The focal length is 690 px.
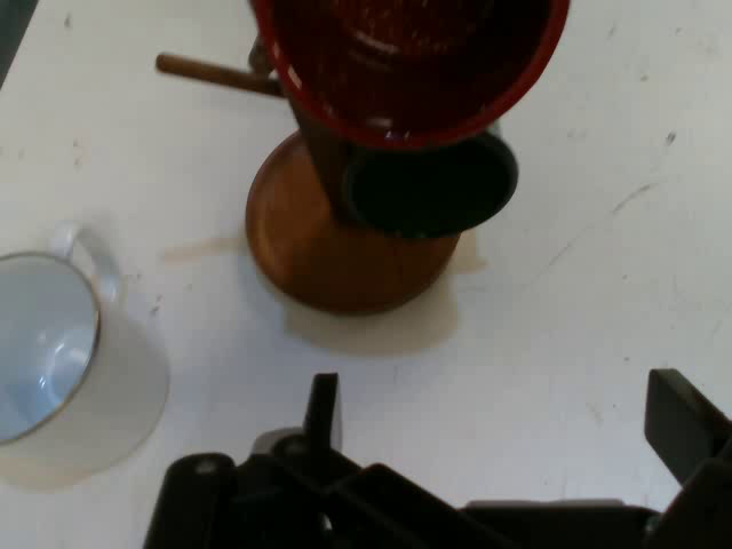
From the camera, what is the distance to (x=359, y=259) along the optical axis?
0.45m

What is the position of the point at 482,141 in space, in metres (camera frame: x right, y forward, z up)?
(0.049, 0.294, 0.056)

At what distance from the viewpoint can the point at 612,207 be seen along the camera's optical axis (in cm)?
44.3

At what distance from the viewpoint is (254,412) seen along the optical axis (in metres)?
0.43

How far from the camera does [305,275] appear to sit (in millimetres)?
450

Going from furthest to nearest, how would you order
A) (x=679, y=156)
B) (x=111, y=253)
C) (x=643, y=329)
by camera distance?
(x=111, y=253) → (x=679, y=156) → (x=643, y=329)

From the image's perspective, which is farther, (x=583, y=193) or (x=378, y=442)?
(x=583, y=193)

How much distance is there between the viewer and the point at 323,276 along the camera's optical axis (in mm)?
448

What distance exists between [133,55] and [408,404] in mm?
376

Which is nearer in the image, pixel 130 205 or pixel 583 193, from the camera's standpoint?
pixel 583 193

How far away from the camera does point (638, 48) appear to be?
0.49 metres

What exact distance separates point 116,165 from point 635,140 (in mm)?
376

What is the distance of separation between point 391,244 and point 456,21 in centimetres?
17.9

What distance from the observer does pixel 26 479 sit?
1.446 ft

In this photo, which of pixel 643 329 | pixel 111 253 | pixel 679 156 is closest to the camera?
pixel 643 329

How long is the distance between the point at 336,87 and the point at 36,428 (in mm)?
233

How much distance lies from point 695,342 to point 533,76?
0.780 feet

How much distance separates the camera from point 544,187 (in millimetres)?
458

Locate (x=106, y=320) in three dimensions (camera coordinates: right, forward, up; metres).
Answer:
(-0.139, 0.372, -0.025)

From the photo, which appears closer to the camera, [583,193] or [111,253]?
[583,193]

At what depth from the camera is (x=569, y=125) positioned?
47.3 centimetres

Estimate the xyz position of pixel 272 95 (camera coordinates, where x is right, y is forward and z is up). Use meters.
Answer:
(-0.048, 0.351, 0.091)

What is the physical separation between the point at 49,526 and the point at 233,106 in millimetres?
318
